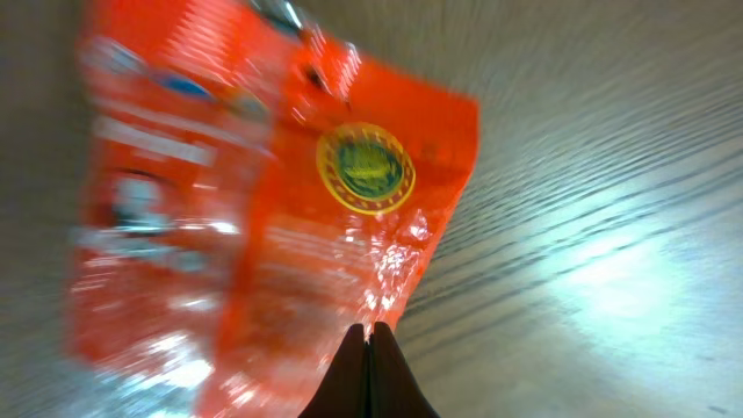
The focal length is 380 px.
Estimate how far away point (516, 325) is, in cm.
16.2
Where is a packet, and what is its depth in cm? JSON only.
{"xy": [282, 166], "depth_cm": 13.2}
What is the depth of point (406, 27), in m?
0.132
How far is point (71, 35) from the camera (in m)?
0.118
